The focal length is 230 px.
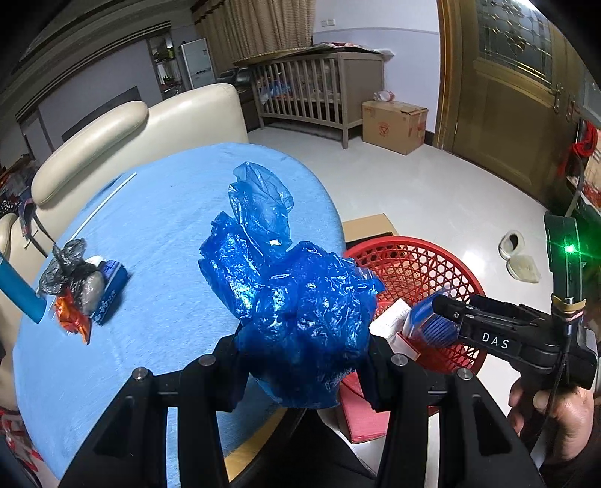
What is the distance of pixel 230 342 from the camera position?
0.091 meters

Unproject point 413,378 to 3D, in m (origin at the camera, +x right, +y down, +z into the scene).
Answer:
(0.039, 0.041, 0.064)

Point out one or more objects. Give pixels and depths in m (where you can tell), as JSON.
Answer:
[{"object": "thin white stick", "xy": [104, 202], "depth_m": 0.492}, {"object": "cardboard box", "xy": [394, 124], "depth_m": 1.498}, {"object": "crumpled blue plastic bag", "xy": [301, 300], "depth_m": 0.088}, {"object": "orange wrapper", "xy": [73, 319]}, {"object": "basket", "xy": [425, 263], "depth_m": 0.326}, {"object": "blue carton", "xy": [111, 293], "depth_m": 0.237}]

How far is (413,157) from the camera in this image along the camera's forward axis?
1.594 meters

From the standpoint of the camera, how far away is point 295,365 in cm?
8.3

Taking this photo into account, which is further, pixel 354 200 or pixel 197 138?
pixel 354 200

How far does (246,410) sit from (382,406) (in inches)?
5.66

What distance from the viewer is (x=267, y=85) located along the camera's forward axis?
186.9cm

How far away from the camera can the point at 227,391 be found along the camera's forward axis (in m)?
0.067

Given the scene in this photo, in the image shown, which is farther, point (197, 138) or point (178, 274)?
point (197, 138)

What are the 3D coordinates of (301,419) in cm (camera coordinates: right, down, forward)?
(0.2, 14.4, 16.9)

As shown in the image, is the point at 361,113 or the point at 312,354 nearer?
the point at 312,354

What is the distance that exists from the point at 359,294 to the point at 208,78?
482.1 cm

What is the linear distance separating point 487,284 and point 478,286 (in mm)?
854

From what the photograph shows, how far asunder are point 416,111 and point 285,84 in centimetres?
120.2

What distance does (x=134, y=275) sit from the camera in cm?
27.8

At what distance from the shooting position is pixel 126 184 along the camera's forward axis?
541 millimetres

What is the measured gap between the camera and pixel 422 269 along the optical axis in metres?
0.340
